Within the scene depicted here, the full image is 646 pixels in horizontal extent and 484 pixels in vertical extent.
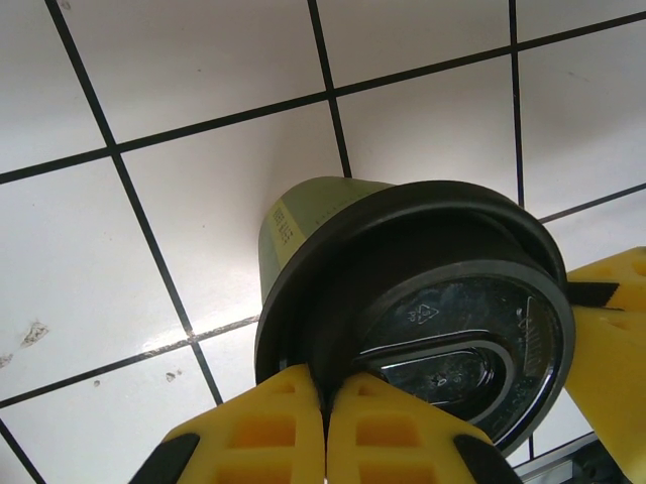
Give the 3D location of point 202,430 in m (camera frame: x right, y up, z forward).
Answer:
(-0.020, -0.031, 0.066)

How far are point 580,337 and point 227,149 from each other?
0.498 ft

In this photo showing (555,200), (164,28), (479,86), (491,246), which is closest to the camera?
(491,246)

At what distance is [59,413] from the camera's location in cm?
20.1

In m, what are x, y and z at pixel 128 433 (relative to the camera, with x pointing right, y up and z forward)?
(-0.104, -0.102, 0.215)

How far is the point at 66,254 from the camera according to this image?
17.8 cm

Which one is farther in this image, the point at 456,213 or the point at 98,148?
the point at 98,148

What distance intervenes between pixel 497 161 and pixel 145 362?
217 mm

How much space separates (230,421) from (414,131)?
172 millimetres

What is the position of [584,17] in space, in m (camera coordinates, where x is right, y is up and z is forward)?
(0.138, 0.118, 0.206)

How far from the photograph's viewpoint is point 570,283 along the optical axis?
0.401ft

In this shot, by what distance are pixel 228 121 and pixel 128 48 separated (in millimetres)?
47

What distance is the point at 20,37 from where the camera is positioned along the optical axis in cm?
15.0

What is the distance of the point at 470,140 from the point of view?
0.696 ft

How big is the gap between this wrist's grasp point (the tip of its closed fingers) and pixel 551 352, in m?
0.057

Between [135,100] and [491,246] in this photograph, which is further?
[135,100]

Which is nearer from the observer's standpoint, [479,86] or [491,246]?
[491,246]

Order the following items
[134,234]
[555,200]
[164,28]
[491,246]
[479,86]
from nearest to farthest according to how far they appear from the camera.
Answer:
[491,246] → [164,28] → [134,234] → [479,86] → [555,200]

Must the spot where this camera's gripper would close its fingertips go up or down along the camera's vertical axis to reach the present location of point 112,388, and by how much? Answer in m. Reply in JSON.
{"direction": "down", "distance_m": 0.040}

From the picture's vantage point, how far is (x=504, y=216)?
9.3 cm

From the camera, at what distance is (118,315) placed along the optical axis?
19.3 cm

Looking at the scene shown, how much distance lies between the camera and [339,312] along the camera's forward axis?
8.2 cm

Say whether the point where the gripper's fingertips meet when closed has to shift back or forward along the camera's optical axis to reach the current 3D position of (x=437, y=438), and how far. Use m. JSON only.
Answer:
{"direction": "back", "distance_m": 0.030}

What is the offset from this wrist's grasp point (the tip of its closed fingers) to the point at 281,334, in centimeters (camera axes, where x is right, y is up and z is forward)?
(-1.1, 1.3, 0.0)

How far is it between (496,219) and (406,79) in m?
0.124

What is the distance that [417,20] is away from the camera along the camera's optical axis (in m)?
0.185

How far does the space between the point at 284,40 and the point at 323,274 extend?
12.9 cm
